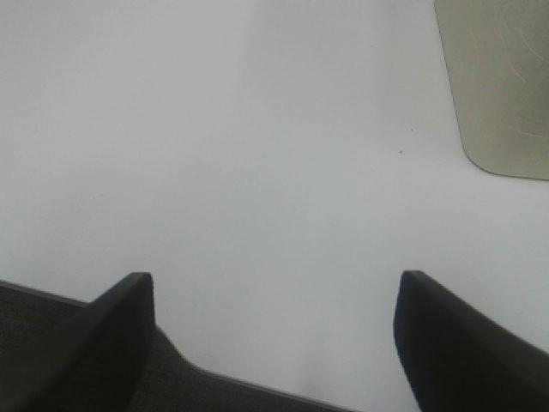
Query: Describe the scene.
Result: A plain, mostly empty white surface fills most of the view, with a dark area beyond its edge at the bottom. A beige object with a rounded corner is partly visible at the upper right, with a tiny dark speck near it. Two dark gripper fingers reach in from the bottom.
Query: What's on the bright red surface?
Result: The large surface is white rather than red, with a beige, round-cornered object at its upper right.
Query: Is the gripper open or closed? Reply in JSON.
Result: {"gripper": "open"}
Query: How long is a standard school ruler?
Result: About 30 cm
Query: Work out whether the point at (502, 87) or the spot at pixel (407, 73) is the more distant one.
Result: The spot at pixel (407, 73)
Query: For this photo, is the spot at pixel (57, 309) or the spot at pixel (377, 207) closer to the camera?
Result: The spot at pixel (57, 309)
